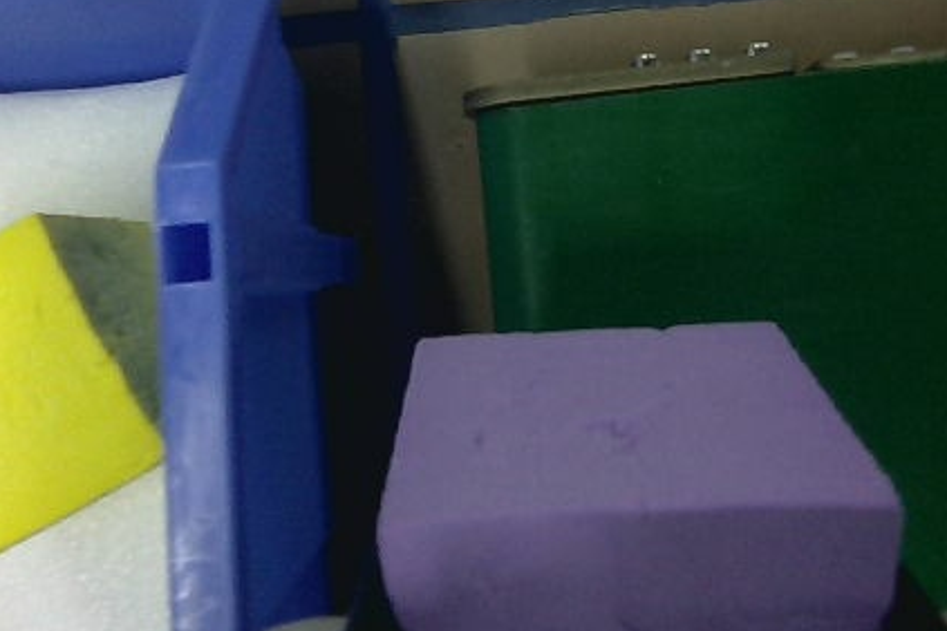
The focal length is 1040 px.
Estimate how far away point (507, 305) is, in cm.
25.5
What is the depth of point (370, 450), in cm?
31.2
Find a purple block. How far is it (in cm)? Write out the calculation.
Pixel: (639, 524)
Opposite edges: (379, 522), (898, 522)
Apparent span = 898 − 379 = 519 px
True span ≈ 6.1 cm
Depth = focal length × true span / apparent span = 1040 × 6.1 / 519 = 12.2 cm
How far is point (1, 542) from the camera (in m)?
0.222
